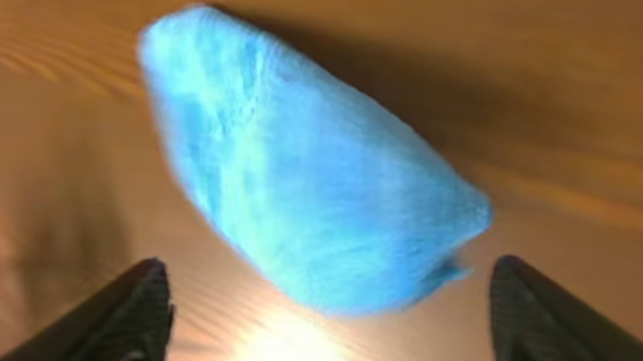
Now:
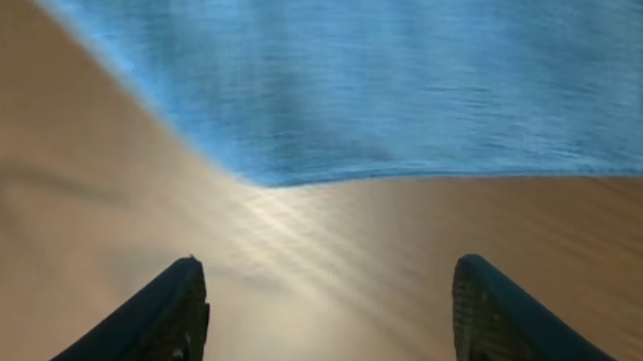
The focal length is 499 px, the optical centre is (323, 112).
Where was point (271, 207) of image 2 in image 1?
[315, 340]
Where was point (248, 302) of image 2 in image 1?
out of view
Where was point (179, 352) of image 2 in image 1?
on the gripper
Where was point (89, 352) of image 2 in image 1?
on the gripper
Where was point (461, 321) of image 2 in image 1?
on the gripper
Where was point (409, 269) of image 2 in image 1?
out of view
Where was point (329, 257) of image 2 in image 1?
out of view
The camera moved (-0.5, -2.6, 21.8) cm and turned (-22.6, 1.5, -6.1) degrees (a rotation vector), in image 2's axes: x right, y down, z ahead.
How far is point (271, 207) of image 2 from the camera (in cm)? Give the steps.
In image 1: (315, 340)
Lens distortion: small
With the camera's turn undone = (315, 340) rotated by (22.6, -1.5, 6.1) degrees = (291, 127)
Disparity in y = 127 - 207 = -80 px
Pixels from centre = 127 - 112 = 15 px
Depth = (focal length × move down - pixels from centre × move ahead) / disparity = (499 × (-2.6) - 15 × 21.8) / (-80) = (-1297.4 - 327) / (-80) = -1624.4 / (-80) = 20.3 cm
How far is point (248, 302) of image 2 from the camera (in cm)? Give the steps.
In image 1: out of view, so can't triangulate
Estimated depth ≈ 22.7 cm
